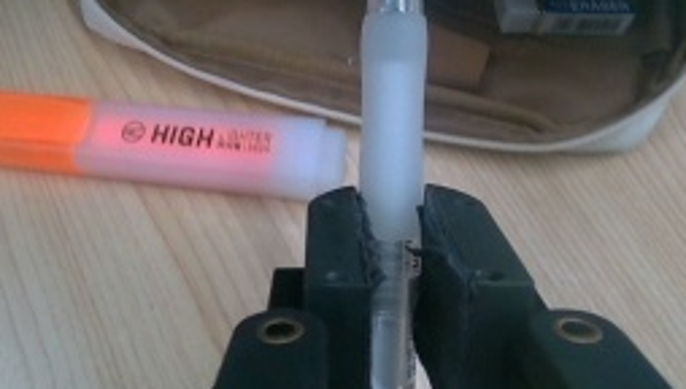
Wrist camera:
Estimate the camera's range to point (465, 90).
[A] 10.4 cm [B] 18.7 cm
B
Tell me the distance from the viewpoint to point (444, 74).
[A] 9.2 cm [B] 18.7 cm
B
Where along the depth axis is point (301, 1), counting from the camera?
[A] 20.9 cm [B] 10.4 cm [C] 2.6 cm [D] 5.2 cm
A
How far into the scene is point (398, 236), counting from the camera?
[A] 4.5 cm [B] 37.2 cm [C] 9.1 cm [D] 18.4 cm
C
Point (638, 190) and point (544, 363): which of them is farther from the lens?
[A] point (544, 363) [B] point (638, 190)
B
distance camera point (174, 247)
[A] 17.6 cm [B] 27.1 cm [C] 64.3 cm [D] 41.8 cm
A
